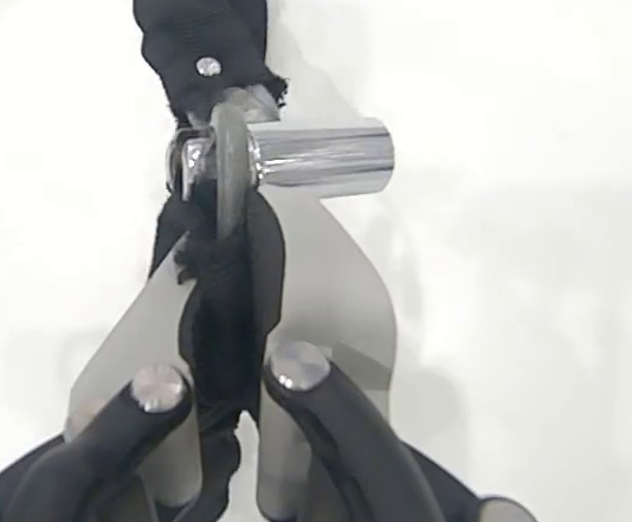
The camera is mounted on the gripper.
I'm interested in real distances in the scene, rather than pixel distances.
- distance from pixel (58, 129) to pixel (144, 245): 2.6 in
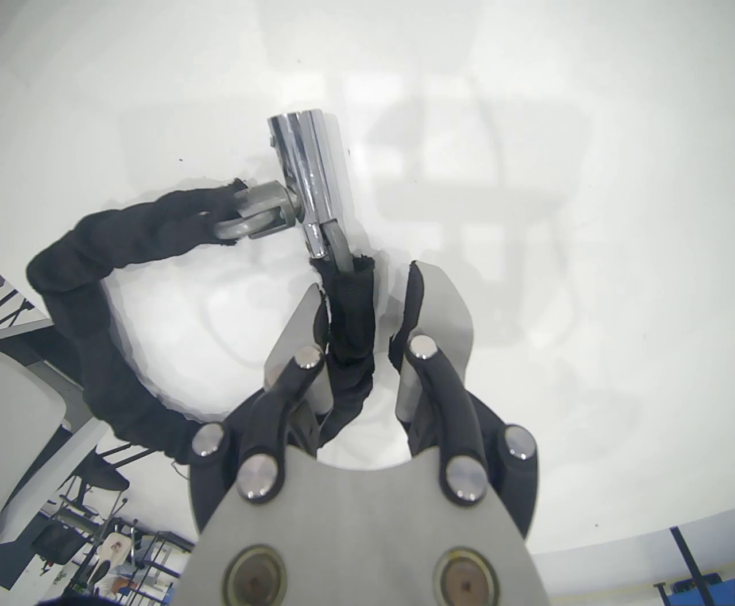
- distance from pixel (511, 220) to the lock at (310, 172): 3.0 in
